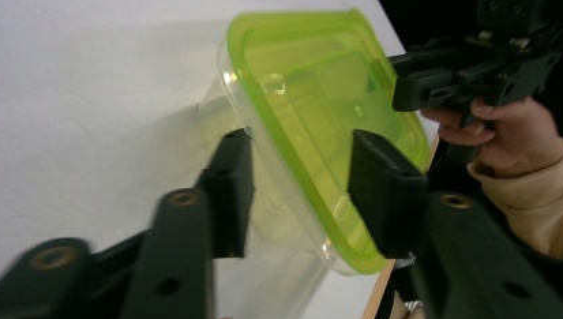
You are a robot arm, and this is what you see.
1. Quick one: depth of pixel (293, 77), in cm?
13.6 centimeters
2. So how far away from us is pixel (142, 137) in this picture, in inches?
4.8 inches
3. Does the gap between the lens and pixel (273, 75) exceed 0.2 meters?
No
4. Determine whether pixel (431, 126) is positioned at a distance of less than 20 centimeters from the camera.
No
